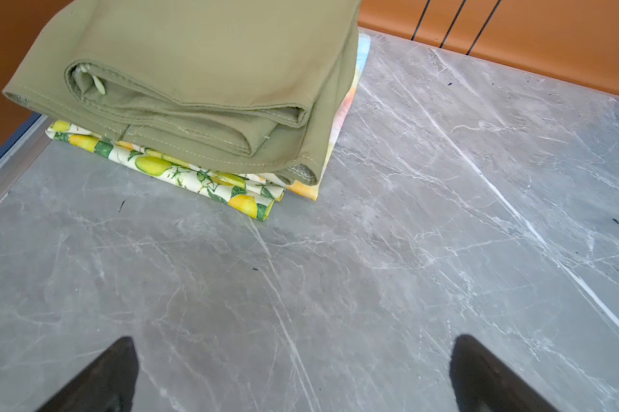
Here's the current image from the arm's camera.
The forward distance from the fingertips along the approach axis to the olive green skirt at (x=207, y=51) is 0.180 m.
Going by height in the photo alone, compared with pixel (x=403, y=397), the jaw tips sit higher.
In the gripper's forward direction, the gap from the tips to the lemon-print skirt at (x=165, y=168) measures 0.146 m.
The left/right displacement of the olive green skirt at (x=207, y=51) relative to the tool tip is 0.065 m to the left.
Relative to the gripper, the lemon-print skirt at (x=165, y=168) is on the left.
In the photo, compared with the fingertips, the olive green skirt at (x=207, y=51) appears higher.
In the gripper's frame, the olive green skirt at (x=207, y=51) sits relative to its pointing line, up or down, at 0.055 m up.
